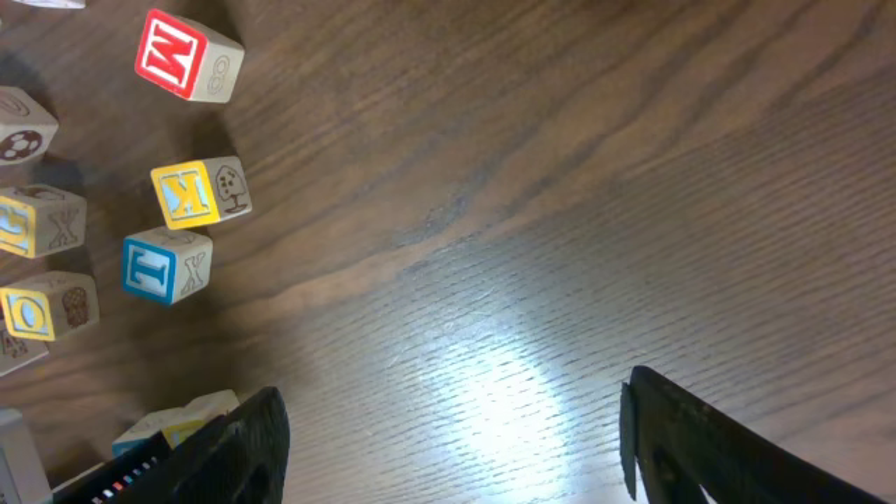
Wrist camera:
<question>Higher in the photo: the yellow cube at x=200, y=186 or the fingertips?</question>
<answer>the yellow cube at x=200, y=186</answer>
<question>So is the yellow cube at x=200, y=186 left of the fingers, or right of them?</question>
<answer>left</answer>
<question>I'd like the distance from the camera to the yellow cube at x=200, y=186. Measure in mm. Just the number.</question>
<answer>215</answer>
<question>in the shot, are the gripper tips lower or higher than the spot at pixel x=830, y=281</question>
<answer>lower</answer>
